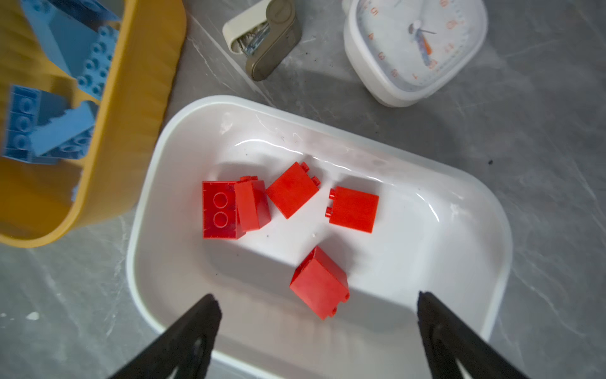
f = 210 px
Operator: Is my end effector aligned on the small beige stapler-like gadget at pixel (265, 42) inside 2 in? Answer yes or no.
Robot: no
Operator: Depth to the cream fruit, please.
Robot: not in the image
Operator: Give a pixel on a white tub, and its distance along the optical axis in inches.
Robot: (459, 183), 5.7 in
